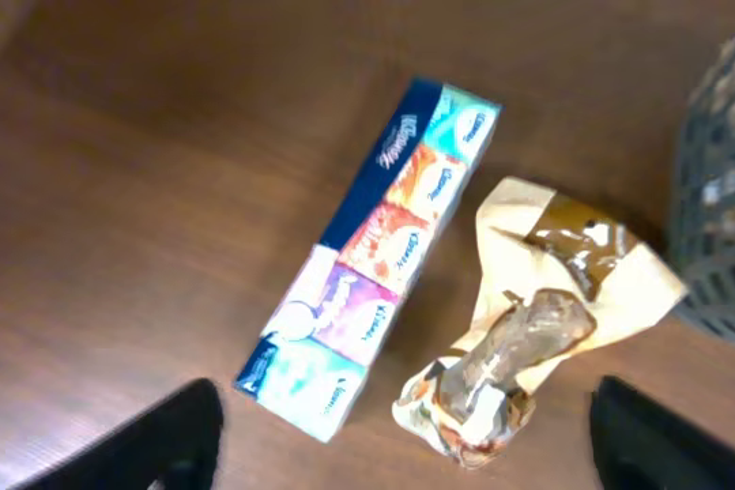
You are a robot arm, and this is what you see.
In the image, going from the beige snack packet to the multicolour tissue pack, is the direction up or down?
down
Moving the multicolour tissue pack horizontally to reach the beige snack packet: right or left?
right
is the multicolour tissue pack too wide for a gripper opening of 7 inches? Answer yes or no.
no
